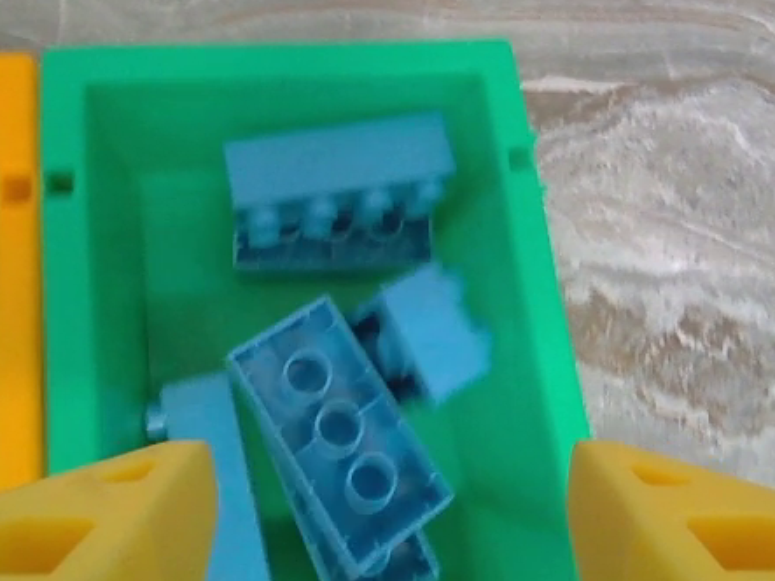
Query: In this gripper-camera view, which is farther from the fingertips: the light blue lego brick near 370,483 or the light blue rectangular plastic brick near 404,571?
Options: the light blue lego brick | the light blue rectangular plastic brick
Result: the light blue rectangular plastic brick
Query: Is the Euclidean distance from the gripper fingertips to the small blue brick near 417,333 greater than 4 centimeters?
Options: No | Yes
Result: Yes
